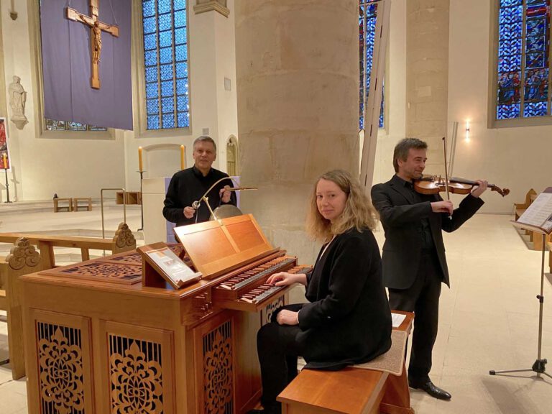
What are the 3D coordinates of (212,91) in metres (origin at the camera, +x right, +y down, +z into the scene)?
(-2.11, -3.82, 13.81)

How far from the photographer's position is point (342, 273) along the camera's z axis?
1.81 meters

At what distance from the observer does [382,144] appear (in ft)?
41.6

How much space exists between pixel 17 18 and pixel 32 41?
836 millimetres

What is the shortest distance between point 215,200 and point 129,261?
35.3 inches

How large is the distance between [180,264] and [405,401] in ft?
5.04

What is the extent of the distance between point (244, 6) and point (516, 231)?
812 cm

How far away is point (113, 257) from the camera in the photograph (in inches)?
103

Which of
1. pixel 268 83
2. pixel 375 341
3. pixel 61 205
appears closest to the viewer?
pixel 375 341

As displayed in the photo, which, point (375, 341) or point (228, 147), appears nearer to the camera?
point (375, 341)

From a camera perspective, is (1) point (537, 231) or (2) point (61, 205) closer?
(1) point (537, 231)

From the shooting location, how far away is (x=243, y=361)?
2.48 m

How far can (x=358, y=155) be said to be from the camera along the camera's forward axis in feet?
11.6

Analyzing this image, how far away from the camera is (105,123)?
674 cm

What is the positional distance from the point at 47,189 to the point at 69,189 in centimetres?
72

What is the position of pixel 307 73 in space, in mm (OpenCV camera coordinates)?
(238, -1014, 3172)

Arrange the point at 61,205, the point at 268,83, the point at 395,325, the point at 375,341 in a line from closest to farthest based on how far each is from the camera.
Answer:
the point at 375,341
the point at 395,325
the point at 268,83
the point at 61,205

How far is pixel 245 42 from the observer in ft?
10.9

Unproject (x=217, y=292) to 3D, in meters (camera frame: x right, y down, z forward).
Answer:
(-0.29, 0.42, 2.04)

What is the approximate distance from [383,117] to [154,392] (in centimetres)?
1209

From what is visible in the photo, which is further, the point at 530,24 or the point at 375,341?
the point at 530,24

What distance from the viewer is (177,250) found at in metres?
2.51

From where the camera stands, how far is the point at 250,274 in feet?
7.54
